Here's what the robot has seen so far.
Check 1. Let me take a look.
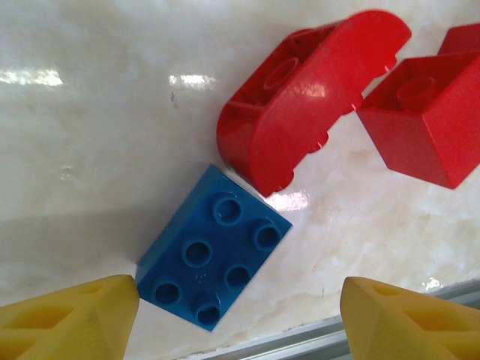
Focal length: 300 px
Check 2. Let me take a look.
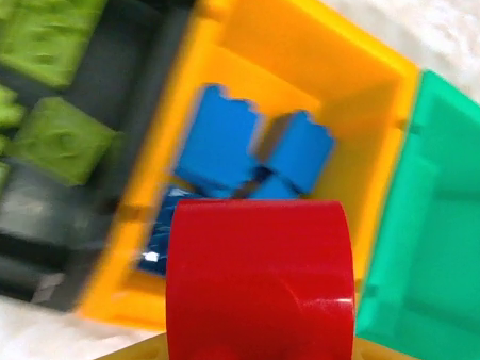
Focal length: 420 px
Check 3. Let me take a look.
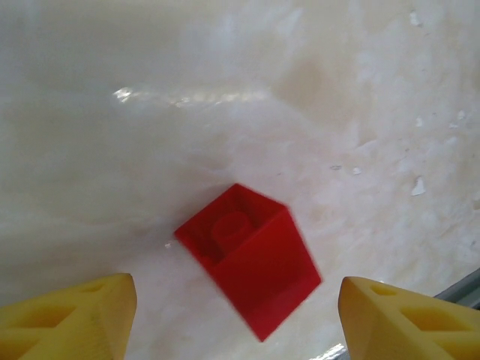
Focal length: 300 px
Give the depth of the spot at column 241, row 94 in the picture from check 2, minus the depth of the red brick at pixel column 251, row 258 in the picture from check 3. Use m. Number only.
0.177

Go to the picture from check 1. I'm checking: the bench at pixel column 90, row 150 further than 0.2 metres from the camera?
No

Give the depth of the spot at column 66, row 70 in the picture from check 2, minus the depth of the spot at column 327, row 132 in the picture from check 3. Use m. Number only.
0.072

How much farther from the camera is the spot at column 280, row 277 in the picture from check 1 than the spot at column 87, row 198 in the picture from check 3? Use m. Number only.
0.045

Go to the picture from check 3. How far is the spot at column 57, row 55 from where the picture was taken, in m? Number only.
0.079

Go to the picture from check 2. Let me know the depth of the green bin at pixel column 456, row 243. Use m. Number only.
0.294

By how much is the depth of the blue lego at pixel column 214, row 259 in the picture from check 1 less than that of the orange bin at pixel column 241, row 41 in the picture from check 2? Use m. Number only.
0.147

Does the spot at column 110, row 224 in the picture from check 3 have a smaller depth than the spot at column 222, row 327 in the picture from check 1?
Yes

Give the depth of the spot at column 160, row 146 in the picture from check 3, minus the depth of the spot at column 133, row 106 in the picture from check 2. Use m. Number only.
-0.077

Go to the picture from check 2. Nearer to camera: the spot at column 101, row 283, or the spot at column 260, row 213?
spot at column 260, row 213

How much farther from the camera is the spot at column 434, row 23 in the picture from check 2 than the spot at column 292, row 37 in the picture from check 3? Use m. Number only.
0.221

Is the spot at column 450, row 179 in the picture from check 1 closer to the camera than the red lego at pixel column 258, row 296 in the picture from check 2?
No

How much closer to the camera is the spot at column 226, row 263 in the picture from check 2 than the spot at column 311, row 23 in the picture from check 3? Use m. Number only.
0.050

